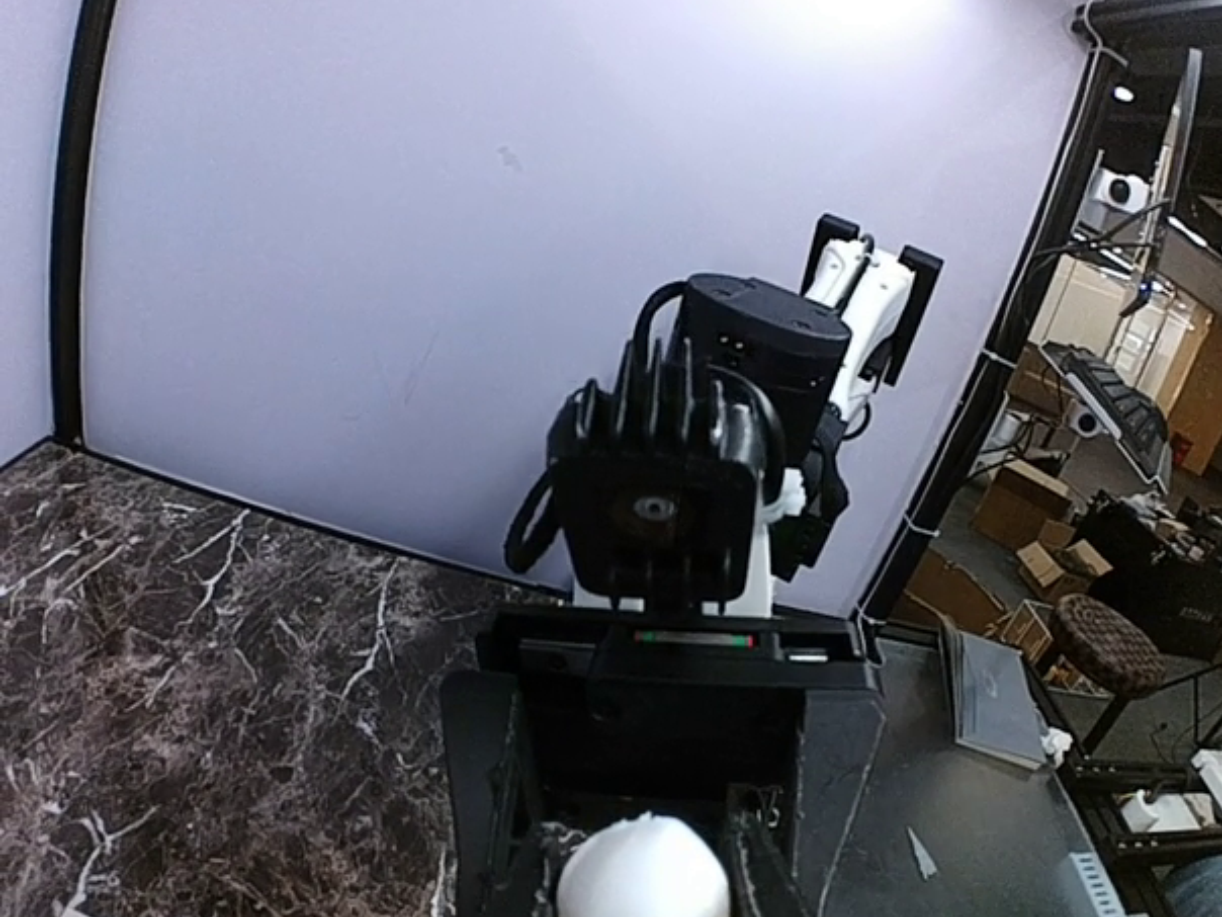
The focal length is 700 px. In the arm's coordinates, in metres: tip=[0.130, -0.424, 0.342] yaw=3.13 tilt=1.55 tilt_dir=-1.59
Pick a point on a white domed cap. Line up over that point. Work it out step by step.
White domed cap: at (644, 887)
Where the gripper would land: below the picture
Gap right in the picture ≈ -0.006 m
Gap up in the picture ≈ -0.017 m (as if seen from straight overhead; perspective puts the point's pixel above the landing spot)
Picture right, in the arm's axes = (cos(yaw), sin(yaw)) = (cos(3.13), sin(3.13)) = (-1.000, 0.012)
Picture up, in the arm's axes = (-sin(yaw), cos(yaw)) = (-0.012, -1.000)
Move = gap right × picture right + gap up × picture up = -0.006 × (-1.000, 0.012) + (-0.017) × (-0.012, -1.000) = (0.006, 0.017) m
New position = tip + move = (0.130, -0.424) + (0.006, 0.017) = (0.136, -0.407) m
Distance to move = √(0.006² + 0.017²) = 0.018 m
Lined up before moving (within 0.02 m)? 0.018 < 0.02, so yes
